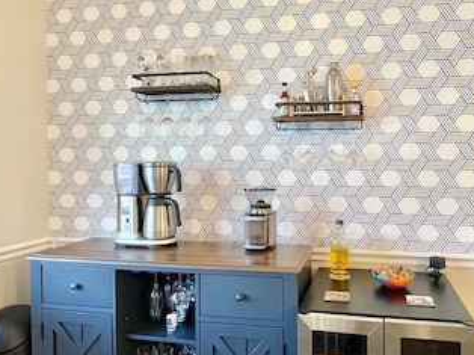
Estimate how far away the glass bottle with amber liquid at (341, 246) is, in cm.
219.5
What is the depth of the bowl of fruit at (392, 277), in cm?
201.3
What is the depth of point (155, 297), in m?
2.203
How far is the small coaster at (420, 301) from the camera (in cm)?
183.3
